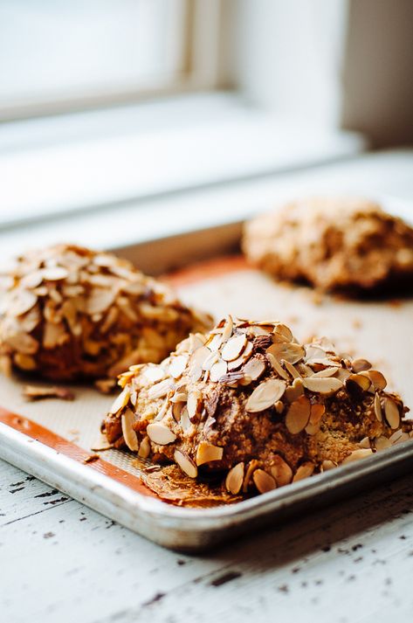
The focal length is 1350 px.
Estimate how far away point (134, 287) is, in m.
0.742
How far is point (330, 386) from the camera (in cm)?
58.8
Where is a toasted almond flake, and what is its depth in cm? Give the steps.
Position in the image: (129, 430)
Endpoints: (126, 410), (133, 451)
Size in pixels = sqrt((133 - 126)^2 + (451 - 410)^2) = 42 px
Actual size: about 1.9 cm
Distance = focal length * actual size / size in pixels = 1350 * 1.9 / 42 = 61.1 cm
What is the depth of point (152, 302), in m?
0.745
